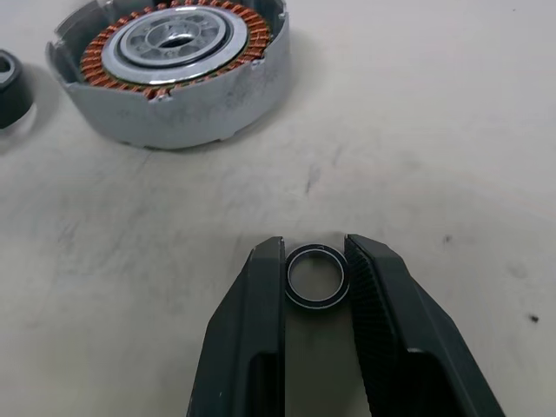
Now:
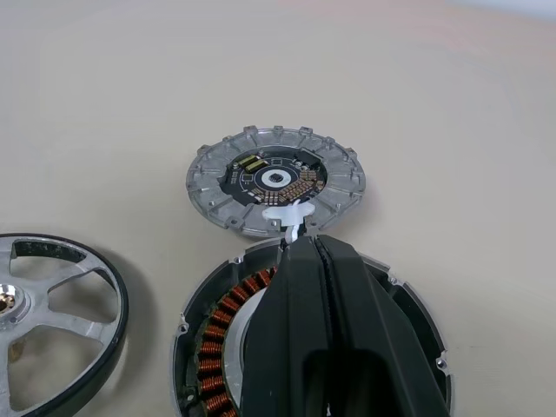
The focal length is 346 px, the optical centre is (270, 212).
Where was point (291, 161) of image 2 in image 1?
out of view
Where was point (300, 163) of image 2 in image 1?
out of view
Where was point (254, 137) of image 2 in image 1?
out of view
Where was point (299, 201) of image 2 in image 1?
out of view
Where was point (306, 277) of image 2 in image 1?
on the gripper
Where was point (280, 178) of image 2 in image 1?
out of view
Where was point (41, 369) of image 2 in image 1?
out of view
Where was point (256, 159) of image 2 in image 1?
out of view
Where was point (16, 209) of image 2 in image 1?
out of view
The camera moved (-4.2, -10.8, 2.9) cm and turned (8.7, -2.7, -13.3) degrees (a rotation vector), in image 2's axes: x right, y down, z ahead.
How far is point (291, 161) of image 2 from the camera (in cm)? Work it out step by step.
Same point in image 1: out of view, so can't triangulate
Depth ≈ 19.4 cm
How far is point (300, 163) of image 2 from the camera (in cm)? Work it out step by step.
Same point in image 1: out of view, so can't triangulate
Depth ≈ 19.1 cm
